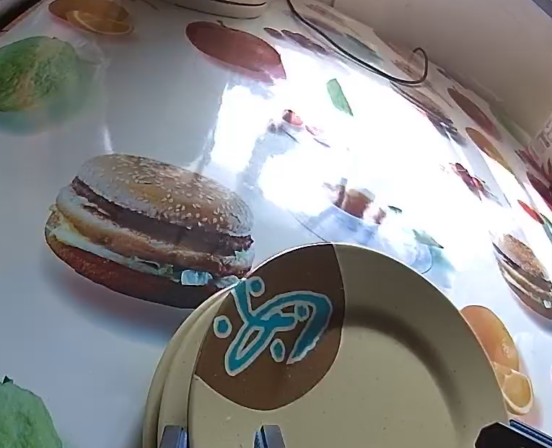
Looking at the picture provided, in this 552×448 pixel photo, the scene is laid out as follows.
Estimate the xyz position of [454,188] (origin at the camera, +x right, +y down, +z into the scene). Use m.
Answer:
(0.152, -0.036, 0.360)

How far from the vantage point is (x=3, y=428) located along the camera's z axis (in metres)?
0.112

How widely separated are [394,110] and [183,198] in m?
0.269

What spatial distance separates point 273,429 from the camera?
0.352ft

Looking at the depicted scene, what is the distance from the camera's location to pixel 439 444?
0.149m

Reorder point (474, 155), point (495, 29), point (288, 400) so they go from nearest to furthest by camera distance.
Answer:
point (288, 400) < point (474, 155) < point (495, 29)

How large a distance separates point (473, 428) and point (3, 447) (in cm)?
18.0

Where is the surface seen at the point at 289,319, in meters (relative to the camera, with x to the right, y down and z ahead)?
(0.005, 0.032, 0.145)

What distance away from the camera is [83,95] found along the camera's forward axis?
233mm

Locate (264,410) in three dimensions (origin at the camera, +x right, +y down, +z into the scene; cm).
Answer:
(-0.3, 5.6, 12.4)

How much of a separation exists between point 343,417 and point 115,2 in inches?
14.22

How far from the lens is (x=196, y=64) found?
30.4 cm

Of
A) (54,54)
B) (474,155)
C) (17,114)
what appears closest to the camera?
(17,114)

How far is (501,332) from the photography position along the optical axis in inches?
10.47

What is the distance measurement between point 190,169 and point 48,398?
13.6cm

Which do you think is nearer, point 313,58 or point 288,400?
point 288,400

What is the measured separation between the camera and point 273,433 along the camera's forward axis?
10.5 centimetres

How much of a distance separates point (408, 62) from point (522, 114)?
10.92 inches

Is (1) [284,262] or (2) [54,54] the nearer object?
(1) [284,262]

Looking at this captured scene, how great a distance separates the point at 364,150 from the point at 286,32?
0.599 ft

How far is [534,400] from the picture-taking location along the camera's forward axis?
0.796ft

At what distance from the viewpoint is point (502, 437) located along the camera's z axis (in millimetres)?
145

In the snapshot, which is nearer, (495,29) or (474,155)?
(474,155)
